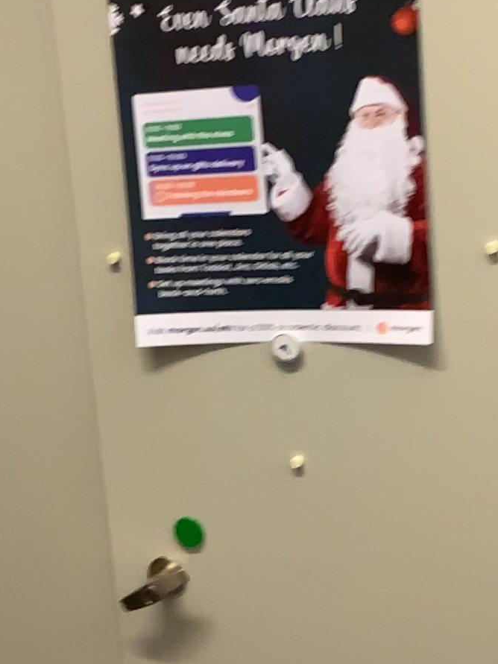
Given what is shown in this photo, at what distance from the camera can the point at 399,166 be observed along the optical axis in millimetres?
1067

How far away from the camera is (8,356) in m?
1.27

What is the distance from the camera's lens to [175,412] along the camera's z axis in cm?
120

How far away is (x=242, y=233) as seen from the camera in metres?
1.13

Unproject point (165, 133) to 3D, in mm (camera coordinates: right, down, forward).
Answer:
(-80, -189, 1130)

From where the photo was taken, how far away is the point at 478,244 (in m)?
1.06

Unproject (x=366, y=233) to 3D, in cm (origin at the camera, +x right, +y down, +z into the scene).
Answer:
(11, -9, 109)

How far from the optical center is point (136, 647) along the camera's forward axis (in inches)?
50.7

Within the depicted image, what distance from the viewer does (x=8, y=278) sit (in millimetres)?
1249

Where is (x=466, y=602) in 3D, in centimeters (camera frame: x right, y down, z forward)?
(21, 26, 115)

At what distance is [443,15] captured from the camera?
1.03 m

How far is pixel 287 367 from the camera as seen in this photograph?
1150mm
